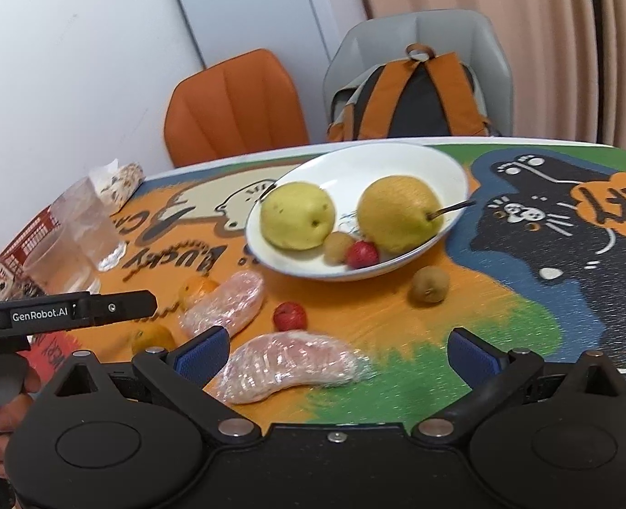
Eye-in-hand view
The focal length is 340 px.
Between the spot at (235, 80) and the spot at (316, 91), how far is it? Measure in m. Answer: 0.277 m.
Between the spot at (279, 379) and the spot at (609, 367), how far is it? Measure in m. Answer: 0.188 m.
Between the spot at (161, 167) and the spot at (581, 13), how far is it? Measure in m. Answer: 1.684 m.
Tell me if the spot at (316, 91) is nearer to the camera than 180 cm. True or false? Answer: True.
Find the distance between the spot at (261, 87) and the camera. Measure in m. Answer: 0.988 m.
